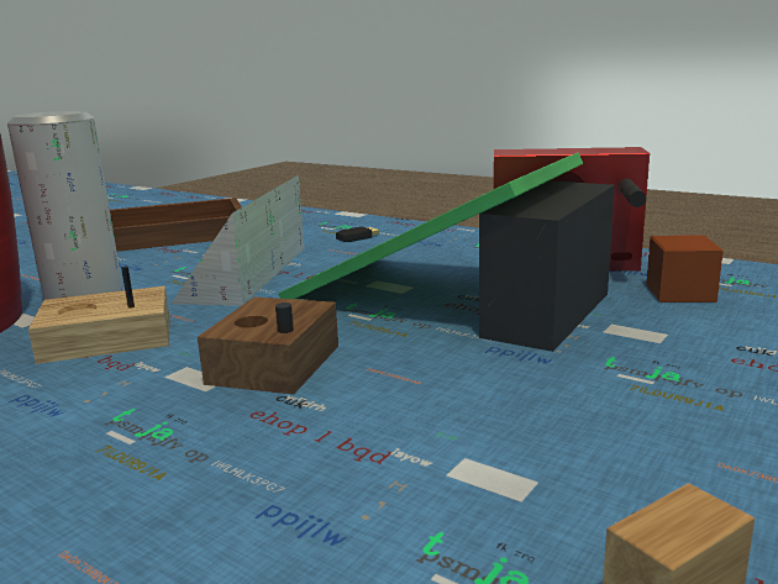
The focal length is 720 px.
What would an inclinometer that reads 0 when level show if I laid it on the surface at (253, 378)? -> 90°
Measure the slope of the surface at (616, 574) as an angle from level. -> 90°
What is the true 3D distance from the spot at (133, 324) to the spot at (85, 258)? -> 91 mm
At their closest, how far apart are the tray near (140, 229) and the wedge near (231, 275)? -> 40 mm
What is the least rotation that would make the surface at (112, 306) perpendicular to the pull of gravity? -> 0°
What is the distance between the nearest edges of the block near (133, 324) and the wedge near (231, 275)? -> 25 mm
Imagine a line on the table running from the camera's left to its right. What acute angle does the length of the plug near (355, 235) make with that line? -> 34°
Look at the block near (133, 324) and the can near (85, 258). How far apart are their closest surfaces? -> 26 mm
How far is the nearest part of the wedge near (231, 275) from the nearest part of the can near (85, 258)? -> 38 mm
